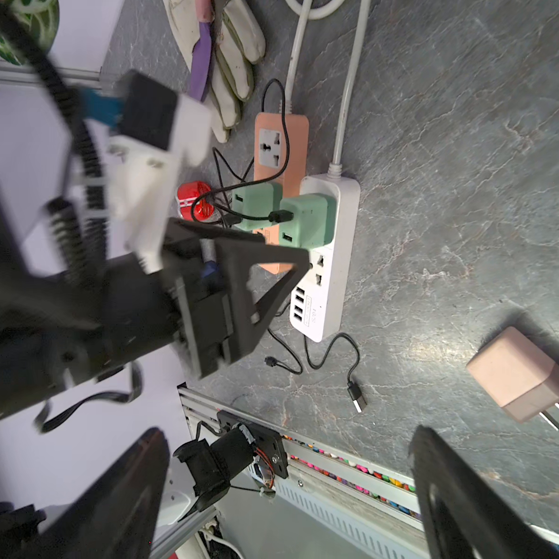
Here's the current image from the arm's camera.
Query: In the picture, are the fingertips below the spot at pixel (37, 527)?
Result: no
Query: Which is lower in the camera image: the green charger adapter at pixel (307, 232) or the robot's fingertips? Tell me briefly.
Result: The robot's fingertips are lower in the camera image.
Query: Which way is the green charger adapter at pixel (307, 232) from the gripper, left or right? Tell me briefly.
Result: right
